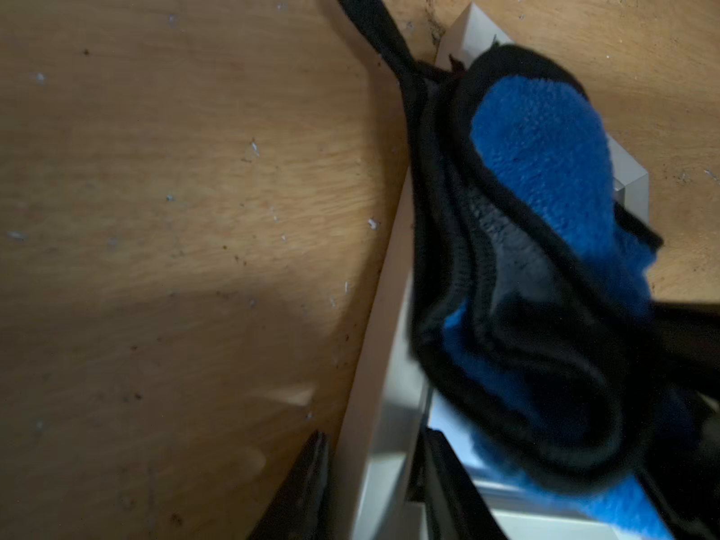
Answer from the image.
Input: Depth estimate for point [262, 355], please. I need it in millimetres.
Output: approx. 92 mm
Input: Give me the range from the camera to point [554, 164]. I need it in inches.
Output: approx. 3.7 in
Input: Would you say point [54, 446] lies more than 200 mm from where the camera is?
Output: nope
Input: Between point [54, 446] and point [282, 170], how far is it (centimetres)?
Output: approx. 8.8 cm
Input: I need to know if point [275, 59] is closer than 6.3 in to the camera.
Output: yep
